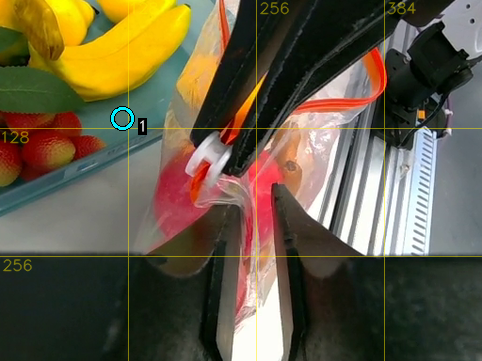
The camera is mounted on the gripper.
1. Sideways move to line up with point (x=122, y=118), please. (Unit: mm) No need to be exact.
Left 156 millimeters.
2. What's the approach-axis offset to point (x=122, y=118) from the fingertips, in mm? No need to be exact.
Approx. 203 millimeters.
